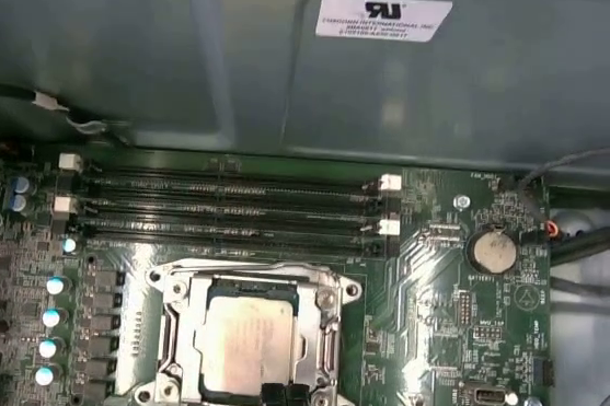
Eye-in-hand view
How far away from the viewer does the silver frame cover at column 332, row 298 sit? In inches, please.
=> approximately 7.9 in
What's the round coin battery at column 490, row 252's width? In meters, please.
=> approximately 0.023 m
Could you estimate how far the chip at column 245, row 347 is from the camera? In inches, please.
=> approximately 7.7 in
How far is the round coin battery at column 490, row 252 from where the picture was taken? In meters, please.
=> approximately 0.203 m
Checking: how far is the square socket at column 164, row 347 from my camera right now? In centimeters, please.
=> approximately 20.0 cm
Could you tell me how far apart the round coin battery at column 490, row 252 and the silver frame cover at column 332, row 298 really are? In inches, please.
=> approximately 3.1 in
